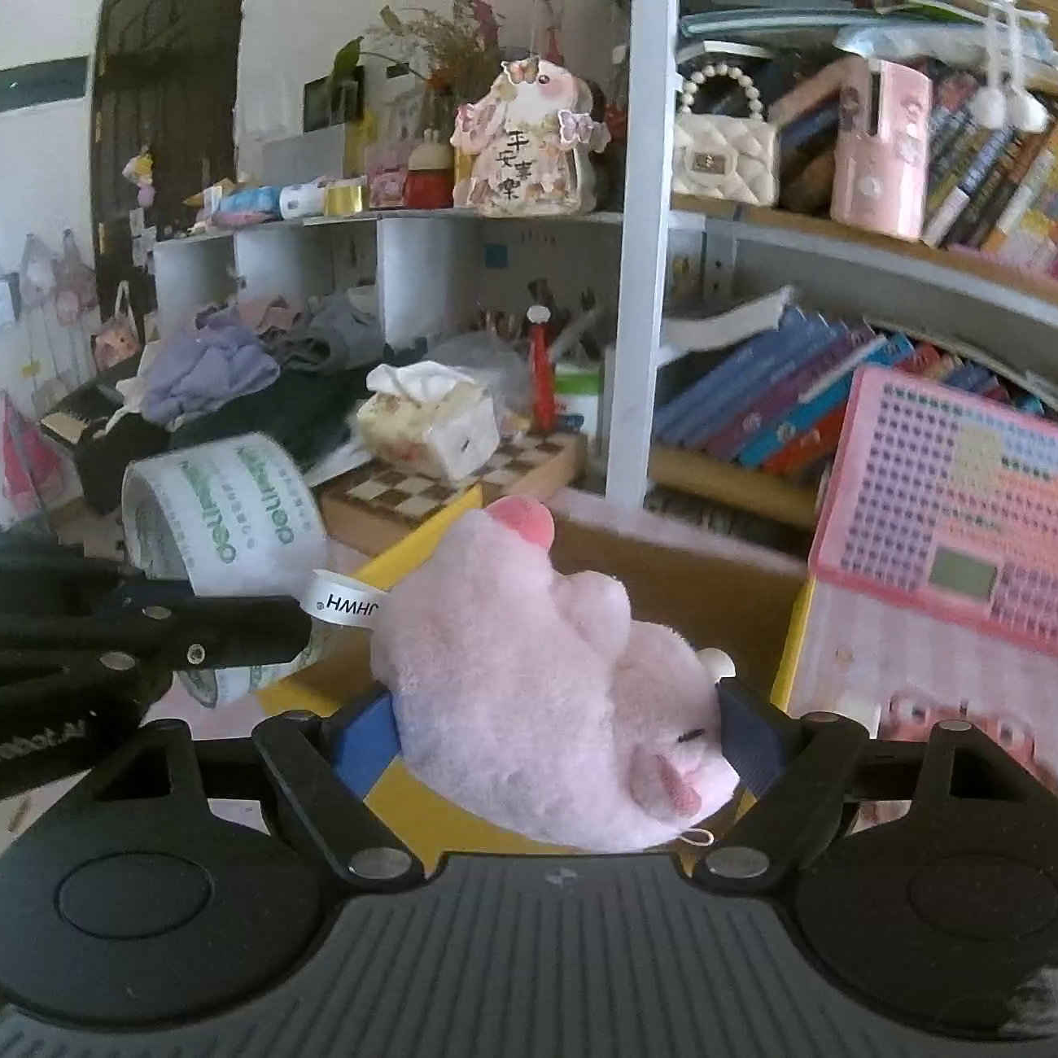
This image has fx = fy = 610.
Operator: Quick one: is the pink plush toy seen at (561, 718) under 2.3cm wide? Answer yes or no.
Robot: no
